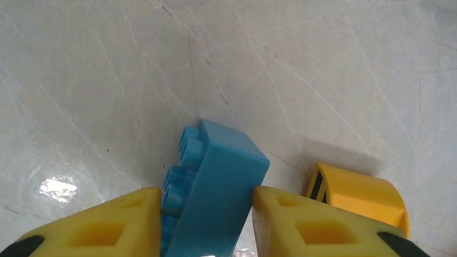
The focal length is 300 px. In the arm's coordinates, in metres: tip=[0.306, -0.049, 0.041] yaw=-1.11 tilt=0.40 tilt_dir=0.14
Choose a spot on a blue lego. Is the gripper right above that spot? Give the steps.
Blue lego: at (219, 170)
Spot straight below the gripper: (208, 203)
Offset right in the picture ≈ 0.003 m
Offset up in the picture ≈ 0.011 m
Picture right, in the arm's axes = (cos(yaw), sin(yaw)) = (cos(-1.11), sin(-1.11)) = (0.445, -0.896)
Picture up, in the arm's axes = (-sin(yaw), cos(yaw)) = (0.896, 0.445)
Move = offset right × picture right + offset up × picture up = 0.003 × (0.445, -0.896) + 0.011 × (0.896, 0.445) = (0.011, 0.002) m
Goal = tip + move = (0.306, -0.049) + (0.011, 0.002) = (0.317, -0.047) m
Distance to move = √(0.011² + 0.002²) = 0.011 m
Lined up (within 0.02 m)? 0.011 < 0.02, so yes
